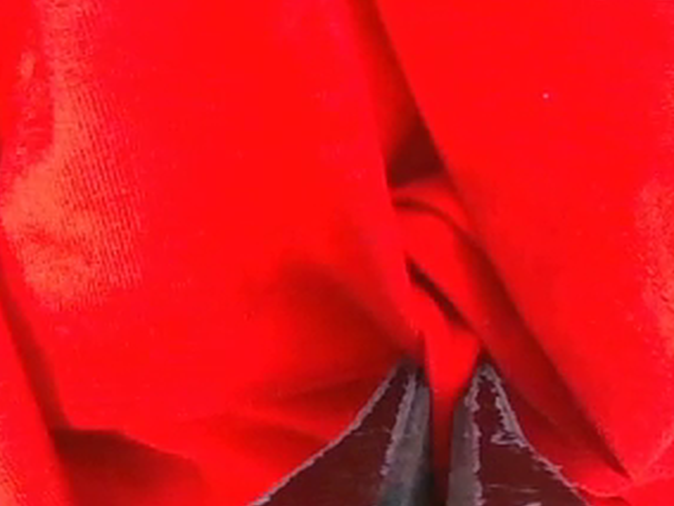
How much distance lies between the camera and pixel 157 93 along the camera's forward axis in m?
0.120

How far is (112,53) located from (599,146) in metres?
0.063

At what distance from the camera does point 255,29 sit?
122mm

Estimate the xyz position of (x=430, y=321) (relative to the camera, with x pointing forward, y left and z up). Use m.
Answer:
(0.136, -0.014, -0.010)

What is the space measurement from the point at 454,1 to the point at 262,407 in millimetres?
63

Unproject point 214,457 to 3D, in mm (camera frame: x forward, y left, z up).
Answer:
(141, 17, -30)

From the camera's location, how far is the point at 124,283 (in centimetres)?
12.4

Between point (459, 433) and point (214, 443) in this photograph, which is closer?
point (459, 433)

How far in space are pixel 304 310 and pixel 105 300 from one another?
26 mm

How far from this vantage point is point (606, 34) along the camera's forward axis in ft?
0.401

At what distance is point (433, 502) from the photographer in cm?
8.8

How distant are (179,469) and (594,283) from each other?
0.221 ft

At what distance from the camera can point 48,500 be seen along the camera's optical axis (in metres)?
0.127

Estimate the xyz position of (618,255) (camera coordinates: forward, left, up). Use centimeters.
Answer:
(12.6, -3.9, 0.0)

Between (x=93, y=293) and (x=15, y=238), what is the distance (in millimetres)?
11

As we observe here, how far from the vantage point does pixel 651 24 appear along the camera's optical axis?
0.121m

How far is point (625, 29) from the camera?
0.122m

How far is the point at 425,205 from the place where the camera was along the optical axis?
134 mm

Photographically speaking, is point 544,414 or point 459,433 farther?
point 544,414

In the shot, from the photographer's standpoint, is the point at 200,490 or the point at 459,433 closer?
the point at 459,433
